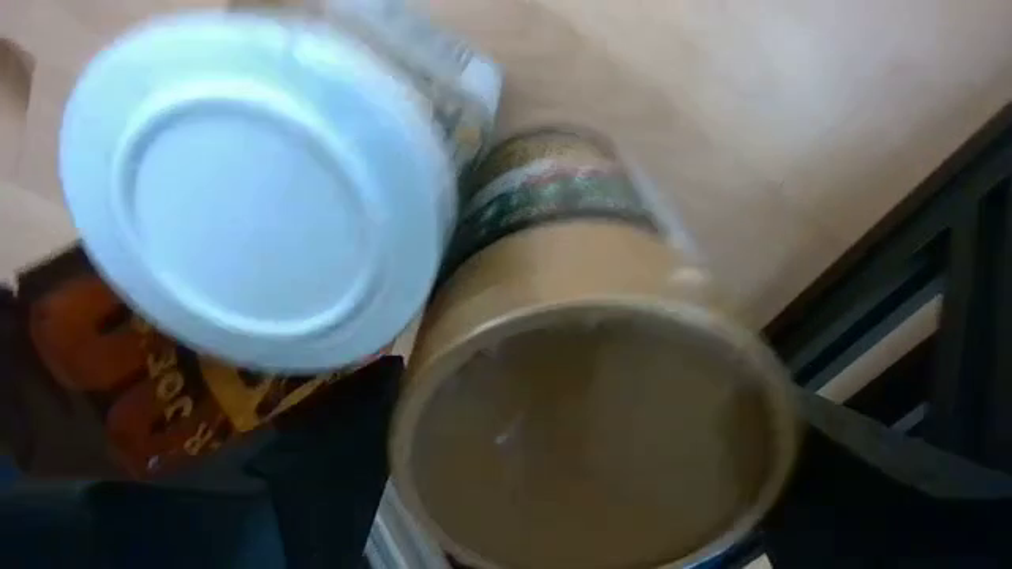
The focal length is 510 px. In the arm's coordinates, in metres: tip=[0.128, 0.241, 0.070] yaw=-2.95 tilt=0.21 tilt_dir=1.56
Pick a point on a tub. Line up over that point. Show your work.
Tub: pixel (593, 419)
Where the gripper would land: (557, 373)
Gap right in the picture ≈ 0.003 m
Gap up in the picture ≈ 0.017 m (measured parallel to the ground, though from here the point appears below the landing spot)
Picture right, in the arm's axes = (cos(yaw), sin(yaw)) = (cos(-2.95), sin(-2.95)) = (-0.982, -0.190)
Picture up, in the arm's axes = (-sin(yaw), cos(yaw)) = (0.190, -0.982)
Move = gap right · picture right + gap up · picture up = 0.003 · (-0.982, -0.190) + 0.017 · (0.190, -0.982) = (0.000, -0.017) m
Target = tip + move = (0.128, 0.241) + (0.000, -0.017) = (0.128, 0.224) m
Distance to move = √(0.000² + (-0.017)²) = 0.017 m
Lined up already (within 0.02 m)? 0.017 < 0.02, so yes
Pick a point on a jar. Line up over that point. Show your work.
Jar: pixel (261, 190)
Where the gripper would land: (557, 373)
Gap right in the picture ≈ -0.038 m
Gap up in the picture ≈ 0.052 m
Picture right, in the arm's axes = (cos(yaw), sin(yaw)) = (cos(-2.95), sin(-2.95)) = (-0.982, -0.190)
Picture up, in the arm's axes = (-sin(yaw), cos(yaw)) = (0.190, -0.982)
Move = gap right · picture right + gap up · picture up = -0.038 · (-0.982, -0.190) + 0.052 · (0.190, -0.982) = (0.047, -0.044) m
Target = tip + move = (0.128, 0.241) + (0.047, -0.044) = (0.175, 0.197) m
Distance to move = √(0.047² + (-0.044)²) = 0.064 m
Lined up already (within 0.02 m)? 0.064 ≥ 0.02, so no
